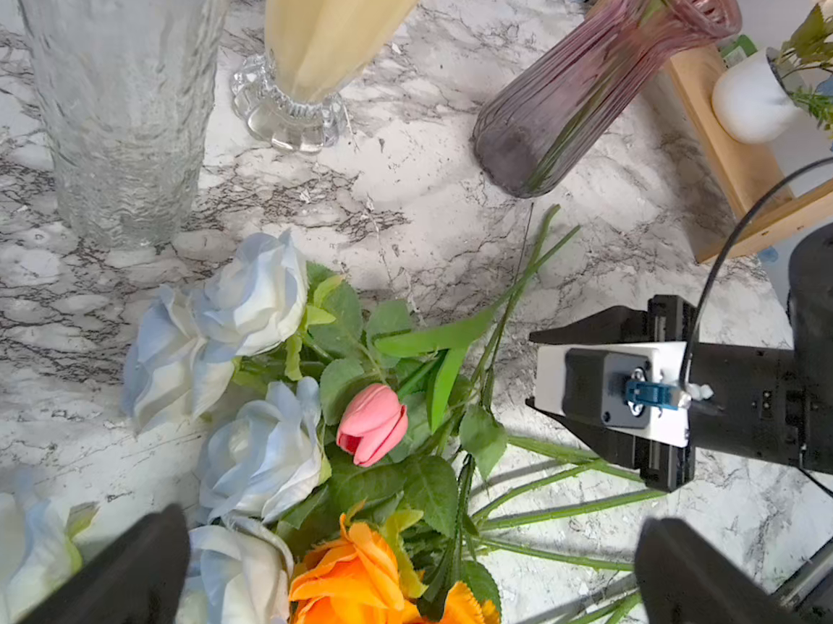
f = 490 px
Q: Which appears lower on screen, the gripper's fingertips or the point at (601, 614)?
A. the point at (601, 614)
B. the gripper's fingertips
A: A.
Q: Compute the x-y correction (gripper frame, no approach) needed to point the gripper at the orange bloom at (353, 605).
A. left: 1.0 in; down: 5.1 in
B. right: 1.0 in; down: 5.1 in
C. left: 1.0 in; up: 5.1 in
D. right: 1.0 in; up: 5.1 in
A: A.
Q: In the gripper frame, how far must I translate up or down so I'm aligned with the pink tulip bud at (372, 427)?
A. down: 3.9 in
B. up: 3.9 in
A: A.
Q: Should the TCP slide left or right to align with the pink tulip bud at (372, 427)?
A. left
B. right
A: A.
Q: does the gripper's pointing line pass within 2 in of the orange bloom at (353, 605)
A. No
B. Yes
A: A.
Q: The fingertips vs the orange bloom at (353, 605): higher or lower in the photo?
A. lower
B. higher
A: B.
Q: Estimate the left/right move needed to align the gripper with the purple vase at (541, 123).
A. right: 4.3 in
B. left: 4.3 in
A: A.
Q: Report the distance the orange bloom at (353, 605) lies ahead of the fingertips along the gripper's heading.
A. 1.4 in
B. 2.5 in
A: B.
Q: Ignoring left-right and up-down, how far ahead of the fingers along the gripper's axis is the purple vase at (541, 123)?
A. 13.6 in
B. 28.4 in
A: A.
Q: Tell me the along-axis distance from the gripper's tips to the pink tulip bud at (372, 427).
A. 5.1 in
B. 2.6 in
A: A.
